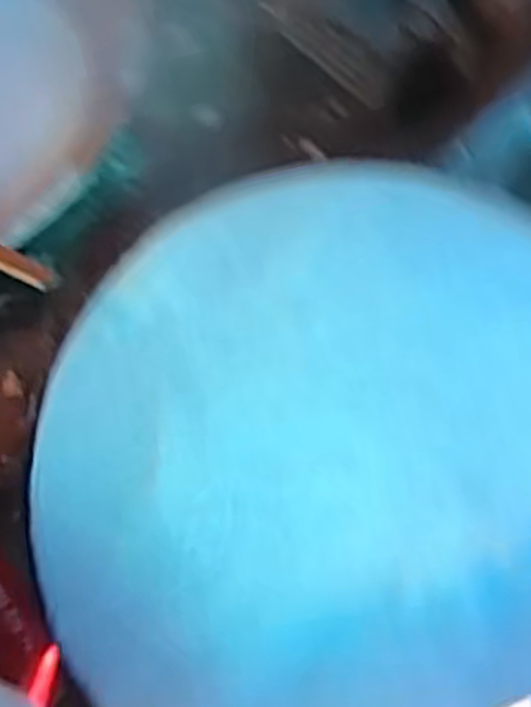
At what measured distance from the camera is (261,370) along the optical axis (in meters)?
0.513

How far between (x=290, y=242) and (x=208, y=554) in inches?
7.12

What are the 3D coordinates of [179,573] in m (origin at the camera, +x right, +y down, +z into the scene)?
(-0.048, 0.121, 0.496)

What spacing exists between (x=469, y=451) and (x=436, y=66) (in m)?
0.980

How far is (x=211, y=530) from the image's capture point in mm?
501

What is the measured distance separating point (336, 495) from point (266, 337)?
0.312 feet

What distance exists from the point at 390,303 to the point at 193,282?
11.1 cm

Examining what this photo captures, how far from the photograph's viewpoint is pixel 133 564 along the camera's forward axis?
498 mm

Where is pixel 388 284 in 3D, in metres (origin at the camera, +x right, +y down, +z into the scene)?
(0.067, -0.039, 0.512)

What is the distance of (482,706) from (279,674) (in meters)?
0.104

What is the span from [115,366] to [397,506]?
17.4 cm

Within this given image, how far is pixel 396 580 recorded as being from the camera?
496 mm

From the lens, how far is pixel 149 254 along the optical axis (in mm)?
524

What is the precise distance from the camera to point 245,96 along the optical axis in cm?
147.9

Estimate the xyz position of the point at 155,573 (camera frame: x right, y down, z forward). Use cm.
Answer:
(-6.2, 12.2, 49.7)

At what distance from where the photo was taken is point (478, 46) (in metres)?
1.275

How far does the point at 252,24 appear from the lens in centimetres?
152.5

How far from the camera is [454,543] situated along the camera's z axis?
497 mm
